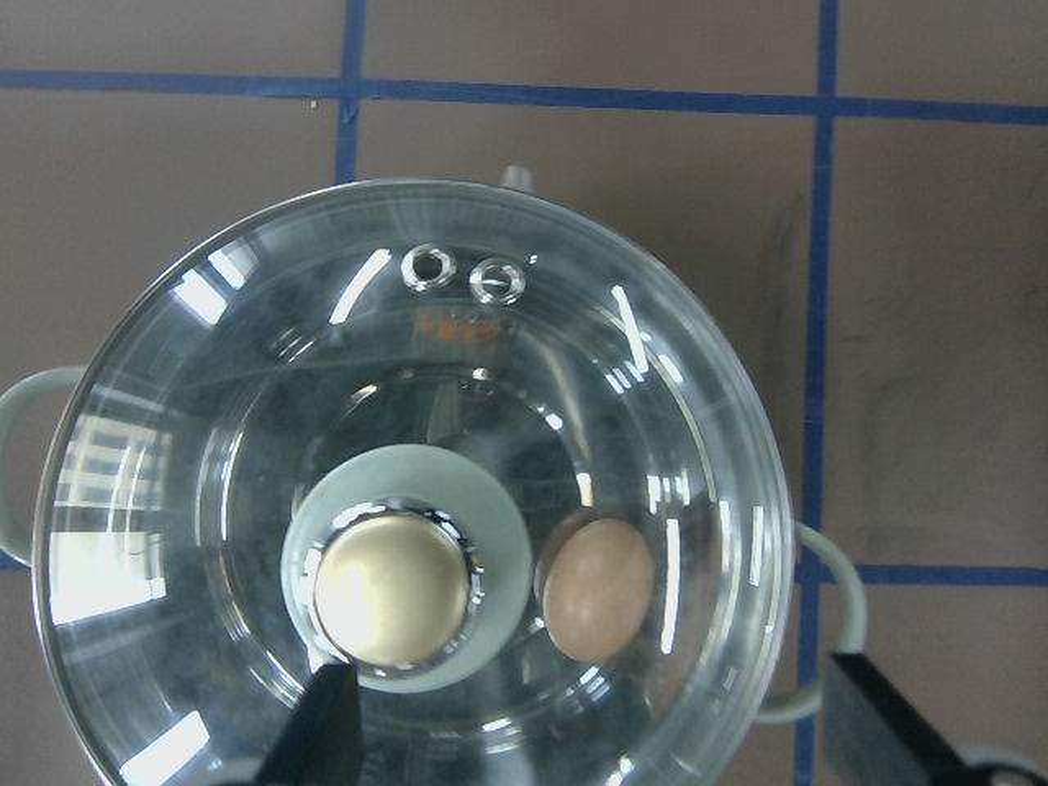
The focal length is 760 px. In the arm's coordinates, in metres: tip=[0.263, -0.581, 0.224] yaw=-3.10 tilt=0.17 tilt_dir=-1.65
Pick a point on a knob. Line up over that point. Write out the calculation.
Knob: pixel (393, 590)
Where the gripper would land: (554, 574)
Error right in the picture ≈ -0.044 m
Error up in the picture ≈ 0.014 m (as if seen from straight overhead; perspective puts the point's pixel below the landing spot)
Picture right, in the arm's axes = (cos(yaw), sin(yaw)) = (cos(-3.10), sin(-3.10)) = (-0.999, -0.042)
Picture up, in the arm's axes = (-sin(yaw), cos(yaw)) = (0.042, -0.999)
Move = error right · picture right + error up · picture up = -0.044 · (-0.999, -0.042) + 0.014 · (0.042, -0.999) = (0.045, -0.012) m
New position = tip + move = (0.263, -0.581) + (0.045, -0.012) = (0.308, -0.593) m
Distance to move = √(0.045² + (-0.012)²) = 0.047 m
Already lined up (within 0.02 m)? 0.047 ≥ 0.02, so no
